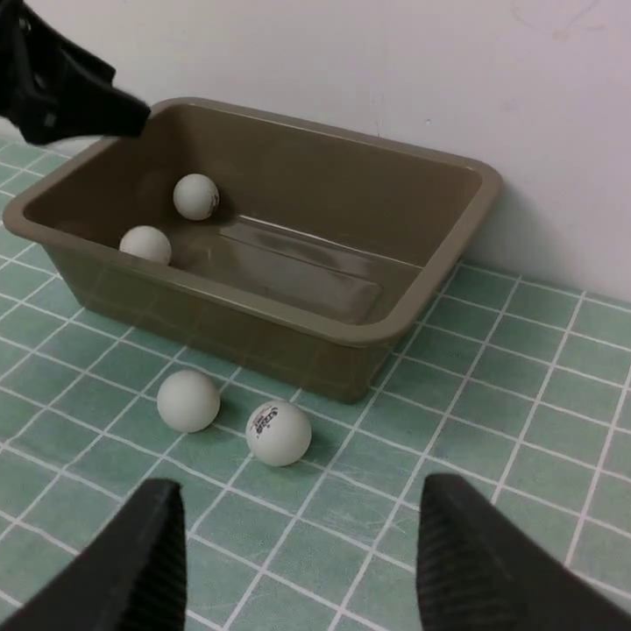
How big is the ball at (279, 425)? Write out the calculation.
Physical size ≈ 3.9 cm
Edges: (279, 400), (279, 465)
Size in the image = 465 − 400 = 65 px
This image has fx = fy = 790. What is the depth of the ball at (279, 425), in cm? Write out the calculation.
Distance = focal length × physical size ÷ size in the image = 790 × 3.9 ÷ 65 = 47.4 cm
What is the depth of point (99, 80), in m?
0.472
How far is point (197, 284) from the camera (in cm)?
50.0
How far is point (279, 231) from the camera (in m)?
0.697
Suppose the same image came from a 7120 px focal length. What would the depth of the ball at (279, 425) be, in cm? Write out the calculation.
Distance = focal length × physical size ÷ size in the image = 7120 × 3.9 ÷ 65 = 427.2 cm
